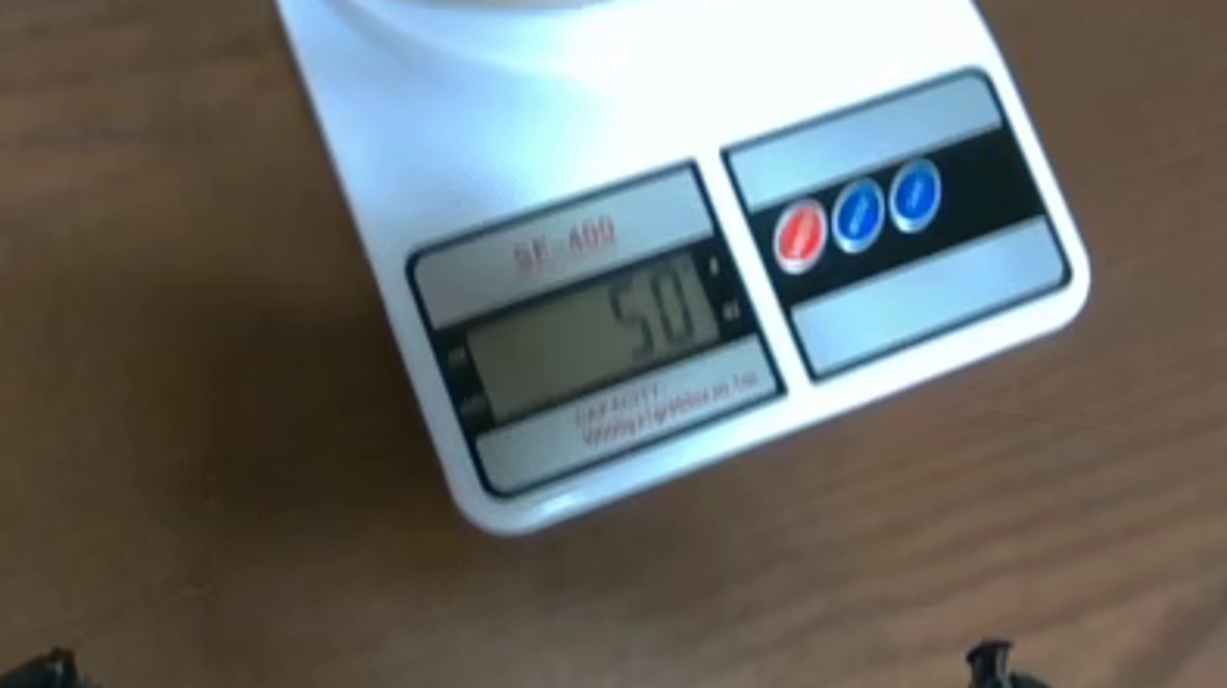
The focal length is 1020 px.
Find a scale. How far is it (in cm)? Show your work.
Position in the image: (702, 188)
Edges: (362, 233), (978, 13)
Apparent span = √((978 − 362)² + (233 − 13)²) = 654 px
Actual span ≈ 15.0 cm
Distance from the camera = focal length × actual span / apparent span = 1020 × 15.0 / 654 = 23.4 cm
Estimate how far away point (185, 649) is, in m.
0.210
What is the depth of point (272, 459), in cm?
22.1
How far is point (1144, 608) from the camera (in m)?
0.223
